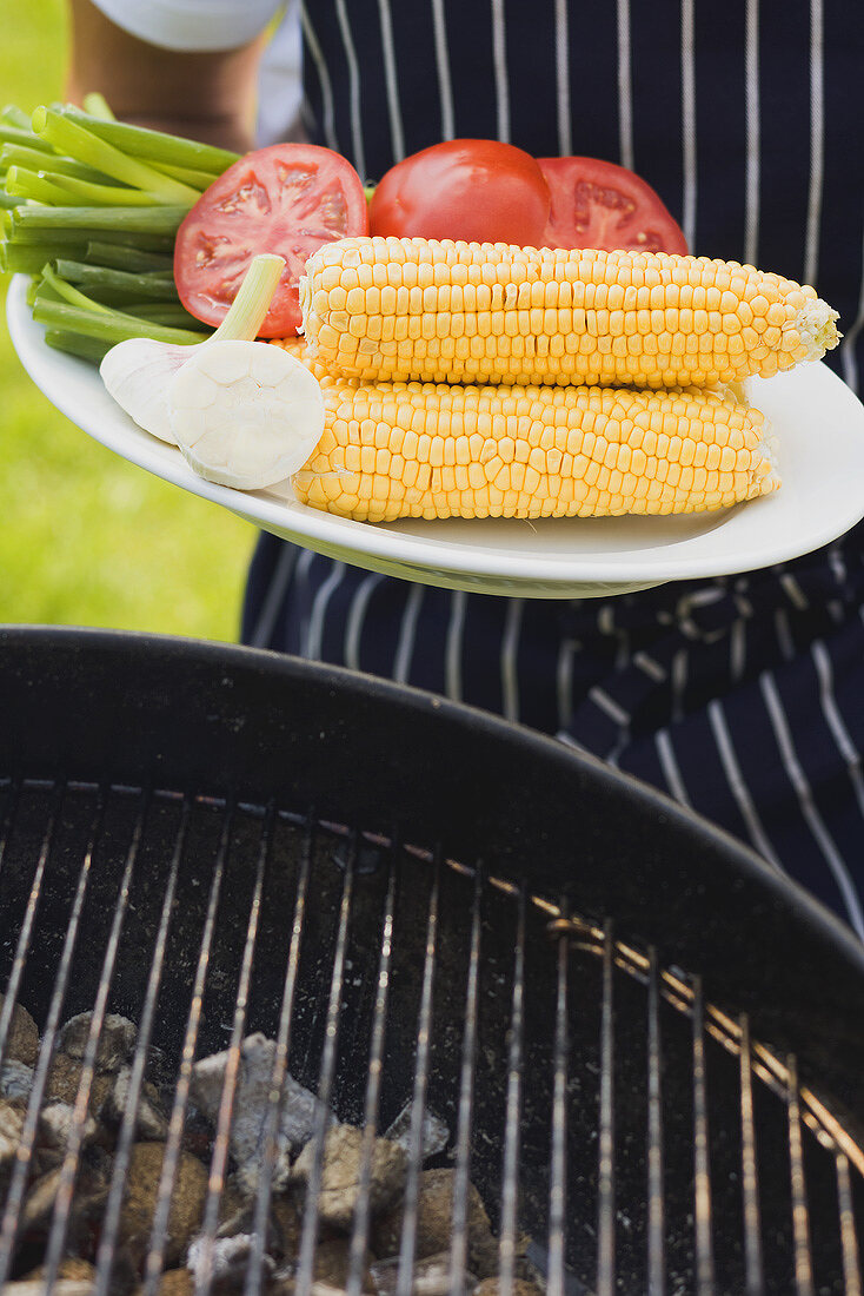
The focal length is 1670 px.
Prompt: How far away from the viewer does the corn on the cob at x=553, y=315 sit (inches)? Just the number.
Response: 22.9

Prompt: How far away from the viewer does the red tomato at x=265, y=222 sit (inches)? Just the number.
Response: 25.3

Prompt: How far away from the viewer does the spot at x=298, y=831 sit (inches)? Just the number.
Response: 24.1

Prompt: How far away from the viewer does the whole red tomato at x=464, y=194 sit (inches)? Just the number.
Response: 24.0

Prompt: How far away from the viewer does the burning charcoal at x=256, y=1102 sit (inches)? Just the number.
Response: 22.6

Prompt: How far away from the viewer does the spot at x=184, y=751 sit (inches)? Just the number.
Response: 23.6

